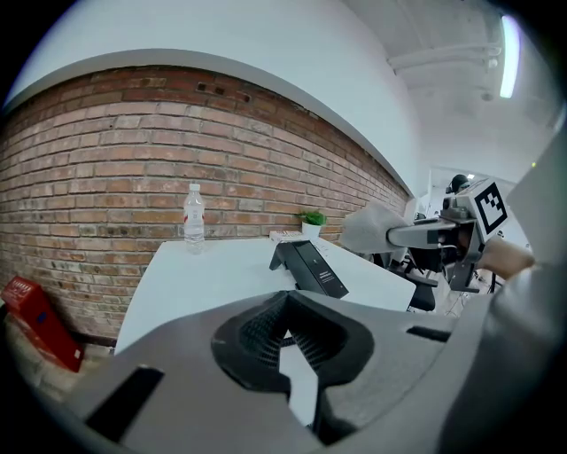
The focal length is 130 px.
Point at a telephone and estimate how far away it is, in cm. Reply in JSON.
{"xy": [310, 267], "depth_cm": 32.5}
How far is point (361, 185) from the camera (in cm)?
100.9
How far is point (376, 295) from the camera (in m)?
0.323
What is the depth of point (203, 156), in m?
0.432
